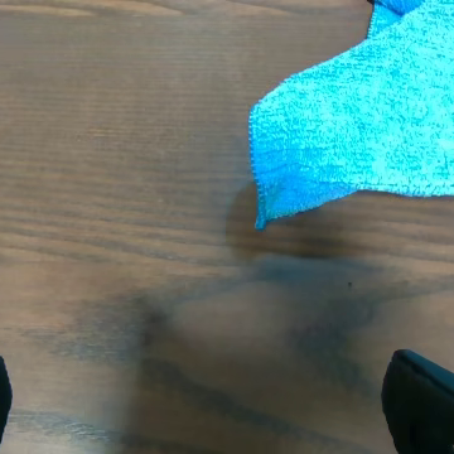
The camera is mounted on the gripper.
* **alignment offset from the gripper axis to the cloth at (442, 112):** right by 14 centimeters, then up by 3 centimeters
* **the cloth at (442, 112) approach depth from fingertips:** 16 centimeters
